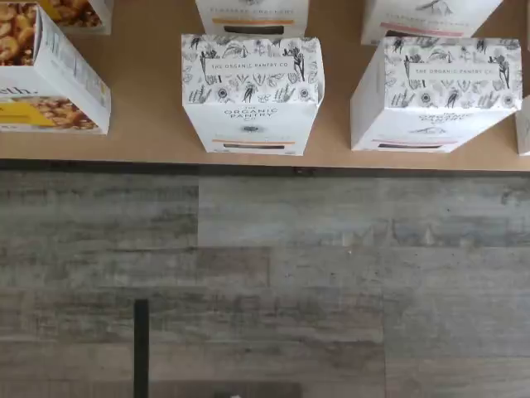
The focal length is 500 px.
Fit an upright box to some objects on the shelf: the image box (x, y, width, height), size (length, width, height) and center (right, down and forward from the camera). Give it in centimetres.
1. white patterned cracker box: [182, 35, 143, 121], [12.0, 6.5, 19.2], [-1.1, -9.5, 52.3] cm
2. white patterned cracker box: [350, 37, 173, 116], [12.3, 6.5, 18.6], [16.0, -9.4, 52.5] cm

